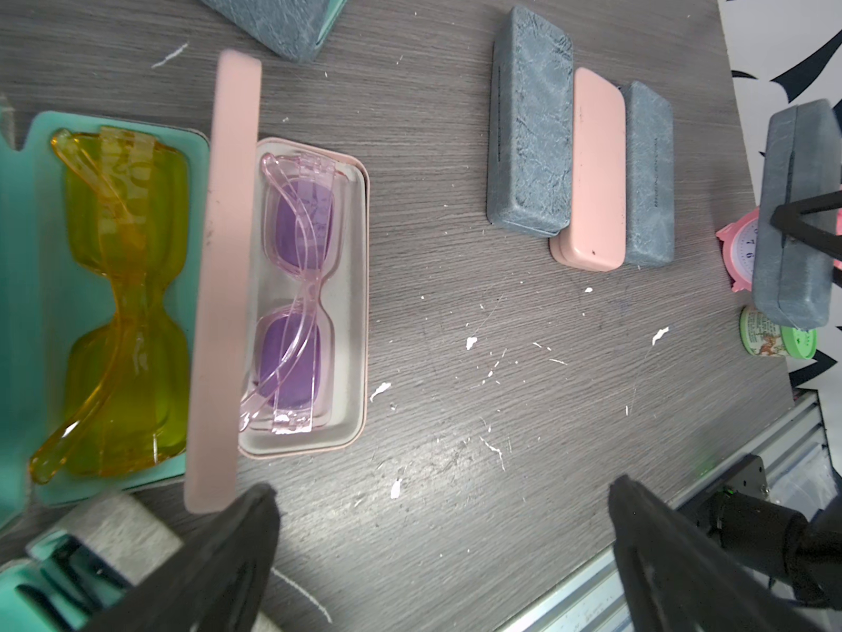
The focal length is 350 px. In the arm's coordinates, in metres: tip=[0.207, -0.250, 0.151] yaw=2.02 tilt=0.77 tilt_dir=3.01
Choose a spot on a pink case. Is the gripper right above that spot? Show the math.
Pink case: pixel (589, 244)
Going straight down, the gripper lands at: (335, 427)
Error right in the image ~ 0.195 m
Error up in the image ~ 0.125 m
Image right, in the arm's axes = (cos(yaw), sin(yaw)) = (cos(2.02), sin(2.02)) = (-0.434, 0.901)
Image up, in the arm's axes = (-sin(yaw), cos(yaw)) = (-0.901, -0.434)
Move = error right * image right + error up * image up = 0.195 * (-0.434, 0.901) + 0.125 * (-0.901, -0.434) = (-0.197, 0.121) m
New position = tip + move = (0.207, -0.250) + (-0.197, 0.121) = (0.010, -0.129) m
Length of the move = sqrt((-0.197)**2 + 0.121**2) = 0.231 m
Lined up (within 0.02 m)? 0.231 >= 0.02, so no
